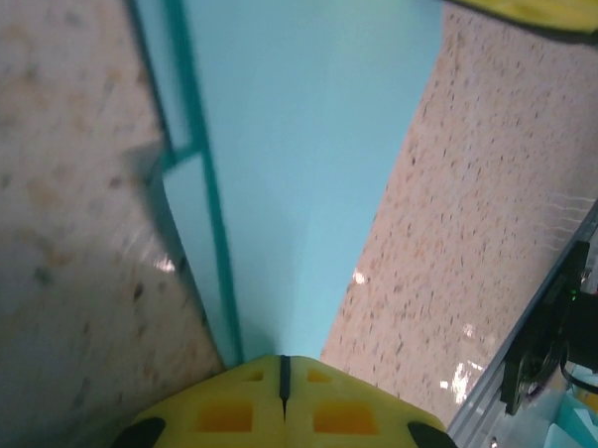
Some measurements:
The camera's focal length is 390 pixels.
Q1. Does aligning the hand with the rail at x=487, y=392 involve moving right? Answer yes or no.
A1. Yes

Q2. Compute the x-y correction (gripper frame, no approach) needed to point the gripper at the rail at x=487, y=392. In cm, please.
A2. right 14.2, down 14.8

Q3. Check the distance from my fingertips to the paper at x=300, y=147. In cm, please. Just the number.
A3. 5.5

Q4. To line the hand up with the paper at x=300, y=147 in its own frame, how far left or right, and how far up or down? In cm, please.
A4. right 0.3, up 5.1

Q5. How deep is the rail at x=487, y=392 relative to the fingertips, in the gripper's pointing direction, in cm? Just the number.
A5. 12.6

